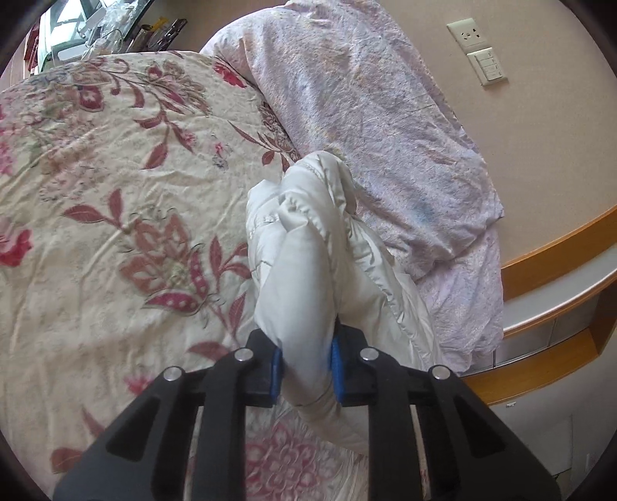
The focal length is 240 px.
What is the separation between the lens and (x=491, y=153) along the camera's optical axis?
0.411m

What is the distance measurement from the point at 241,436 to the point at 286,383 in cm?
4.4

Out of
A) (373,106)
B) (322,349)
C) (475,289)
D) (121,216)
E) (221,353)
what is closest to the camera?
(322,349)

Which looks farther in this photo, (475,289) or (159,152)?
(475,289)

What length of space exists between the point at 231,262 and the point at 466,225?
45.1 cm

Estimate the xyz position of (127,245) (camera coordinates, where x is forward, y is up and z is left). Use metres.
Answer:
(0.122, 0.004, 0.118)

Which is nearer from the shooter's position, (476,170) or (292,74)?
(292,74)

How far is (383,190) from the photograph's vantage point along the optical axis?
14.86 inches

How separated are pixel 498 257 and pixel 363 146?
46.8 cm

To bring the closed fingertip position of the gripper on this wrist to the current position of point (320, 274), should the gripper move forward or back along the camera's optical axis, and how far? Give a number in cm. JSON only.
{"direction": "back", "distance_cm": 3.6}

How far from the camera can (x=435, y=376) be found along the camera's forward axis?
6.3 cm

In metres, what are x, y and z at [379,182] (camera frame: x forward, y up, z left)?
(0.377, 0.119, -0.123)

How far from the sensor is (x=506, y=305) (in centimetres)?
61.2

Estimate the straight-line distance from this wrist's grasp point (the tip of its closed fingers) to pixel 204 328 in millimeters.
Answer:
79

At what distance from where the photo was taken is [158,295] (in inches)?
5.19

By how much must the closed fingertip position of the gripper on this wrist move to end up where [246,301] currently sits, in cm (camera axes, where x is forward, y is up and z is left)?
(6.3, -0.7, 5.1)

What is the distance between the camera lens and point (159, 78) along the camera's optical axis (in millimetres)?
170

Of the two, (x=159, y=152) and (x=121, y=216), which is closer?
(x=121, y=216)

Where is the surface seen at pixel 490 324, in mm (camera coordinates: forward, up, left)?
(531, -219, -554)

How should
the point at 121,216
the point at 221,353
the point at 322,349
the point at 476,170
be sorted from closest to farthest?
the point at 322,349 < the point at 121,216 < the point at 221,353 < the point at 476,170

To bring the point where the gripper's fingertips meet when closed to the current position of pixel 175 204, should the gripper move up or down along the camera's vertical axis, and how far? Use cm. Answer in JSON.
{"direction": "up", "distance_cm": 7.2}

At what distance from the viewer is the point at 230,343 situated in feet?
0.540

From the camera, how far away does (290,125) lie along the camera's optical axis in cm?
33.0

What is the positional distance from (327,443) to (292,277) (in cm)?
22.8

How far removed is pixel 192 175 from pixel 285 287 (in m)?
0.155

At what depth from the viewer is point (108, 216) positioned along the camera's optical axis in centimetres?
11.5

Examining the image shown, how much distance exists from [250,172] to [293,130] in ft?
0.439
